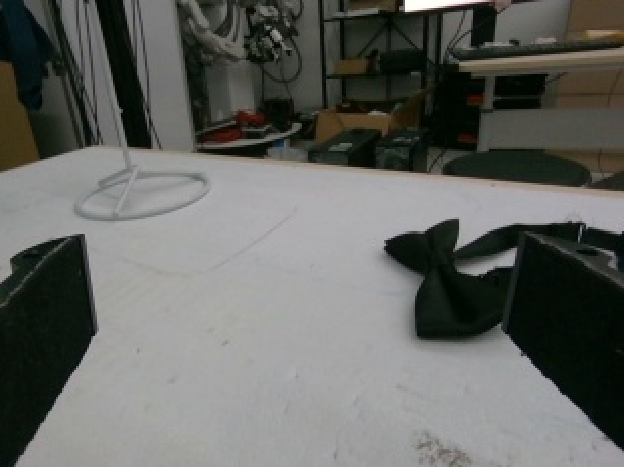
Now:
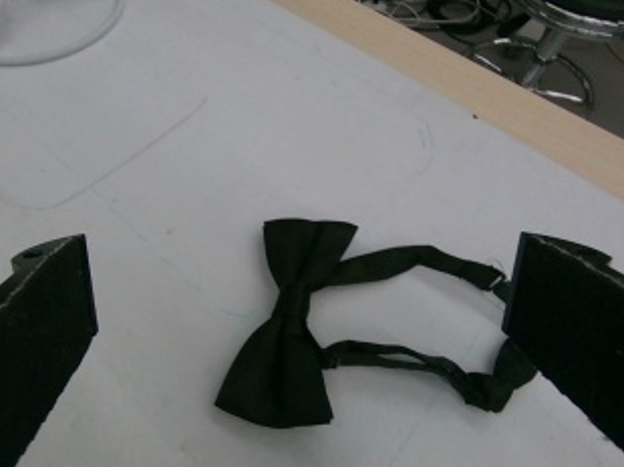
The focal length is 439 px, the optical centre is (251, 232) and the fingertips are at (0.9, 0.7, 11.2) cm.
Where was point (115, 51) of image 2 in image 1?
[216, 201]
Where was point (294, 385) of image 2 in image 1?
[477, 297]
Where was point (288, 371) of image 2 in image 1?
[465, 291]
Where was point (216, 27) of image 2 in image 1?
[282, 182]
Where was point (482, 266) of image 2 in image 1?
[562, 225]
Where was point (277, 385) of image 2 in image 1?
[462, 302]
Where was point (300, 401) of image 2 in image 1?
[489, 303]
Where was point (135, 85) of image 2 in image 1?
[240, 211]
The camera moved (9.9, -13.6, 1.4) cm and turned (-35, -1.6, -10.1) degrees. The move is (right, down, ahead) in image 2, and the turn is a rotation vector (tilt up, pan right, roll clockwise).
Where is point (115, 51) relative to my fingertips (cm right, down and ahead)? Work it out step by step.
Match in image 1: (216, 201)
Lens distortion: small
Corrected for the turn = (216, 201) rotated by (35, 1.6, 10.1) degrees = (257, -129)
Shift in y = -129 - 51 = -180 px
Pixels from centre = -129 - 232 = -361 px
Depth = (focal length * move down - pixels from centre * move ahead) / shift = (439 * (-13.6) - (-361) * 1.4) / (-180) = (-5970.4 - (-505.4)) / (-180) = -5465 / (-180) = 30.4 cm
Right of the camera = (x - centre x) * depth / focal length = (115 - 251) * 30.4 / 439 = -9.4 cm
Down from the camera = (y - centre y) * depth / focal length = (51 - 232) * 30.4 / 439 = -12.5 cm
From the fingertips = (right, down, depth) - fingertips = (-9.4, -12.5, 30.4) - (0.9, 0.7, 11.2) = (-10.3, -13.2, 19.2) cm
Between the fingers? no
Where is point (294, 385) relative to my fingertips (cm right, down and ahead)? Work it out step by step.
Match in image 1: (477, 297)
Lens distortion: small
Corrected for the turn = (477, 297) rotated by (35, 1.6, 10.1) degrees = (520, 60)
Shift in y = 60 - 385 = -325 px
Pixels from centre = 60 - 232 = -172 px
Depth = (focal length * move down - pixels from centre * move ahead) / shift = (439 * (-13.6) - (-172) * 1.4) / (-325) = (-5970.4 - (-240.8)) / (-325) = -5729.6 / (-325) = 17.6 cm
Right of the camera = (x - centre x) * depth / focal length = (294 - 251) * 17.6 / 439 = 1.7 cm
Down from the camera = (y - centre y) * depth / focal length = (385 - 232) * 17.6 / 439 = 6.1 cm
From the fingertips = (right, down, depth) - fingertips = (1.7, 6.1, 17.6) - (0.9, 0.7, 11.2) = (0.8, 5.4, 6.4) cm
Between the fingers? no
